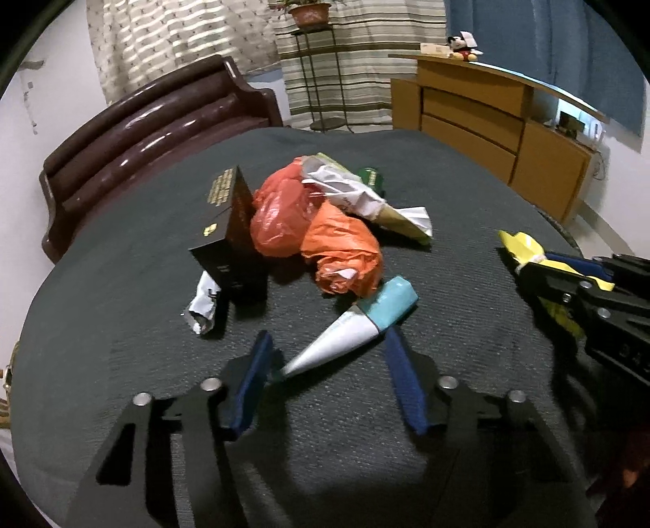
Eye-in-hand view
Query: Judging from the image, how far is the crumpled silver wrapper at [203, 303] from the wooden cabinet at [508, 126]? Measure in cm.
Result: 119.9 cm
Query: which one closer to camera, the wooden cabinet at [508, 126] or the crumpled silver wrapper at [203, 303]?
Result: The crumpled silver wrapper
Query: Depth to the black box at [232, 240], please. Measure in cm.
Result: 11.9 cm
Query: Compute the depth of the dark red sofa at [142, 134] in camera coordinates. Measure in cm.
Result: 124.7 cm
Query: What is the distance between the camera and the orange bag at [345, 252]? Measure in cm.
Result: 11.6 cm
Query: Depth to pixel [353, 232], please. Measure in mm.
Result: 121 mm
